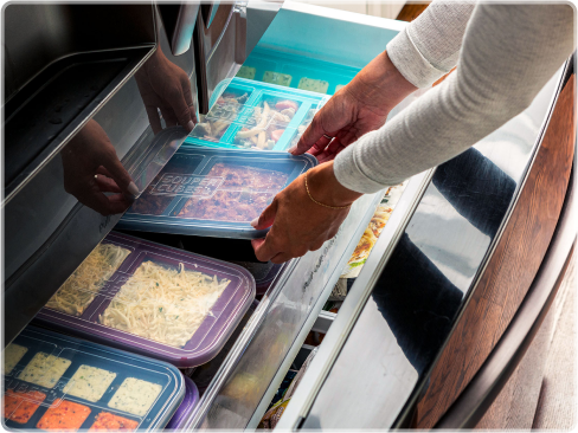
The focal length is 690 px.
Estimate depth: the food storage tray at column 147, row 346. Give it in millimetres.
The distance from the camera to the food storage tray at column 147, row 346 is 665 mm.
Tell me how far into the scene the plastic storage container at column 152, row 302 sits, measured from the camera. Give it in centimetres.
The distance from the camera to the plastic storage container at column 152, row 302 is 69.9 cm.
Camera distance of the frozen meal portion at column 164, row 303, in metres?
The range from the camera to the frozen meal portion at column 164, row 303 is 0.699 m.
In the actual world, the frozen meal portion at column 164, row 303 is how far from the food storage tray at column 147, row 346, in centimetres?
The distance of the frozen meal portion at column 164, row 303 from the food storage tray at column 147, row 346 is about 5.1 cm.
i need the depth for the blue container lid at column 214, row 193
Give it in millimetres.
From where the picture was taken, the blue container lid at column 214, row 193 is about 786 mm away.
